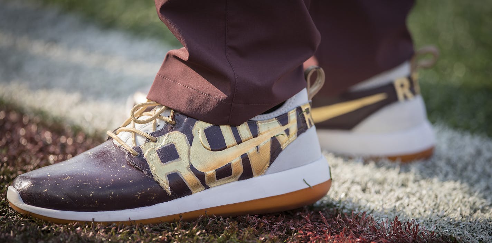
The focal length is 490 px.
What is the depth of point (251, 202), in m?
0.45
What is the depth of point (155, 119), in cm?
44.7
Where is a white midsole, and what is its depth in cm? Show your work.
Pixel: (201, 197)
Endpoints: (14, 204), (329, 177)
Size in the image = sqrt((329 - 14)^2 + (204 - 177)^2) = 316 px
True size: about 28.9 cm
Distance from the camera = focal length * true size / size in the image = 490 * 28.9 / 316 = 44.8 cm
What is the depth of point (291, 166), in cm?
46.4
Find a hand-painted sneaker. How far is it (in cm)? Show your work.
Pixel: (184, 170)
Endpoints: (9, 192), (319, 150)
Size in the image = sqrt((319 - 9)^2 + (192 - 150)^2) = 313 px
True size: about 28.2 cm
Distance from the camera = focal length * true size / size in the image = 490 * 28.2 / 313 = 44.1 cm
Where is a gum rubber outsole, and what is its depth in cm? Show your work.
Pixel: (228, 208)
Endpoints: (13, 208), (328, 188)
Size in the image = sqrt((328 - 13)^2 + (208 - 188)^2) = 316 px
True size: about 29.7 cm
Distance from the camera = focal length * true size / size in the image = 490 * 29.7 / 316 = 46.1 cm
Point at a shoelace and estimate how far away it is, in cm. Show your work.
Pixel: (135, 120)
Endpoints: (116, 141), (166, 106)
Size in the image = sqrt((166 - 116)^2 + (141 - 106)^2) = 61 px
True size: about 5.6 cm
Distance from the camera = focal length * true size / size in the image = 490 * 5.6 / 61 = 45.0 cm
